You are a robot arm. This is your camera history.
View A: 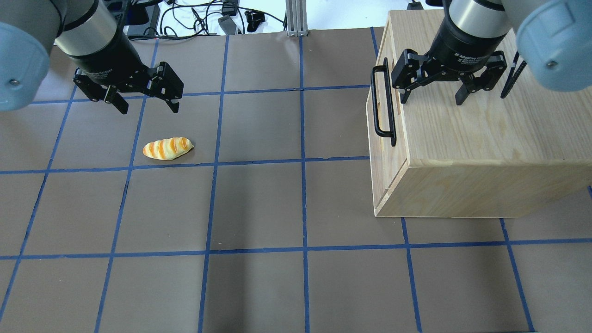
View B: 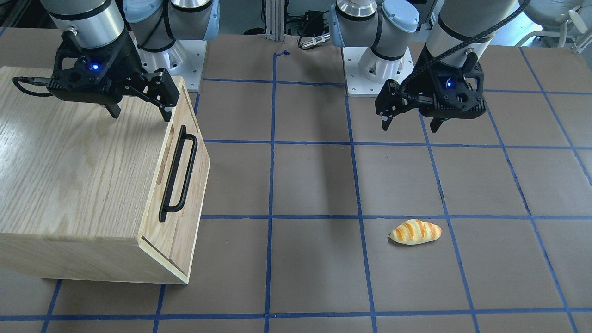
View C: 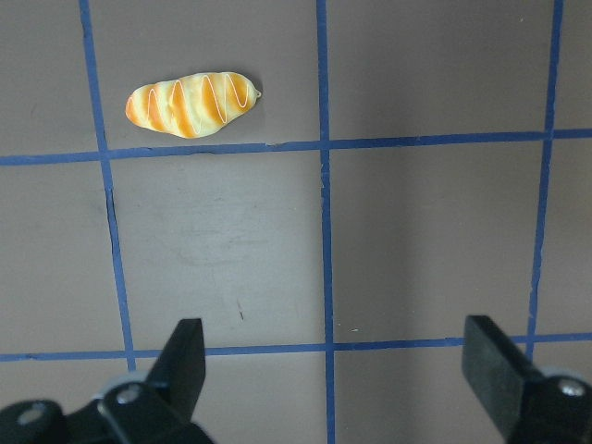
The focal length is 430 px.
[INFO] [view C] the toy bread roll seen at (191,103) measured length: 135 mm.
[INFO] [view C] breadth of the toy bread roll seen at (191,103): 60 mm.
